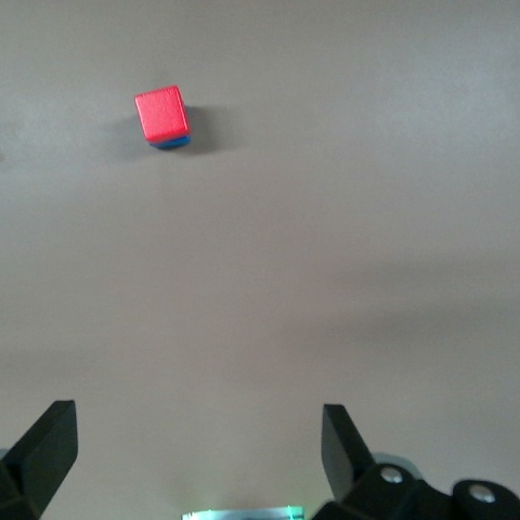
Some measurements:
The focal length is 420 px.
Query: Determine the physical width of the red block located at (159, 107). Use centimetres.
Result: roughly 5.1 cm
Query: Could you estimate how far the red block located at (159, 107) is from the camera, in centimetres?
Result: The camera is 46.1 cm from the red block located at (159, 107).
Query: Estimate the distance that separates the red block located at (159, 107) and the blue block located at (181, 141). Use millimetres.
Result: Close to 66 mm.
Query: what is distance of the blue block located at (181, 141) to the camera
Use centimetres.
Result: Maybe 52.2 cm.
